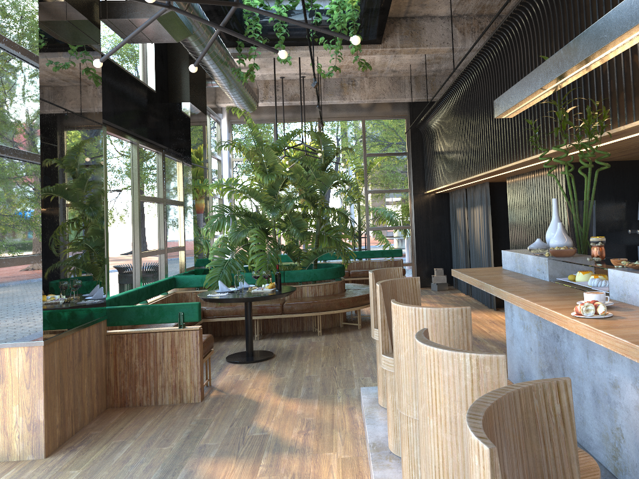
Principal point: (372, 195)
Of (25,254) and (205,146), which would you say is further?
(205,146)

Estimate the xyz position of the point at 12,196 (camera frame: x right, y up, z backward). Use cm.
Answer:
(-245, -1, -377)

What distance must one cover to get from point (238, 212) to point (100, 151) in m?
3.57

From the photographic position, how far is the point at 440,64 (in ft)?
35.1

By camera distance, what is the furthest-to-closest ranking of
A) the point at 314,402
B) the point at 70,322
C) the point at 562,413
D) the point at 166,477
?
the point at 314,402
the point at 70,322
the point at 166,477
the point at 562,413

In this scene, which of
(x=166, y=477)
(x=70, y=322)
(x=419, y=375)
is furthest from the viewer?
(x=70, y=322)

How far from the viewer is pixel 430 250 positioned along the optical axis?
11992 mm

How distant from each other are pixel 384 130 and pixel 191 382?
832 cm

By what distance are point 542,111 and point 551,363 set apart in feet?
8.22

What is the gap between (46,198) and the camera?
152 inches

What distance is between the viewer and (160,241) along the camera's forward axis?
765cm

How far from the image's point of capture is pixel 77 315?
4.24 metres

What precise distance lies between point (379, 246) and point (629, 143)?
8051 mm

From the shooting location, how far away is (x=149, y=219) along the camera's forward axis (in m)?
7.25

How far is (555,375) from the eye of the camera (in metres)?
3.56

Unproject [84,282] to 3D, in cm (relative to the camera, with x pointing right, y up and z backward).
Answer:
(-227, -69, -438)

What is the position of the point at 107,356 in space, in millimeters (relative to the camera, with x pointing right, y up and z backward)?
(-2258, -1374, -4720)

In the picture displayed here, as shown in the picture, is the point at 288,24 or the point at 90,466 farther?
the point at 288,24

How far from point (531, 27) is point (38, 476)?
17.4 ft

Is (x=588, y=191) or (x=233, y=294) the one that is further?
(x=233, y=294)

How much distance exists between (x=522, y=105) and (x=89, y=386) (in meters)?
4.02

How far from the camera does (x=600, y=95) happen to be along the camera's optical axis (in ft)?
13.5

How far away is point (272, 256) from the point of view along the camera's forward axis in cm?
766
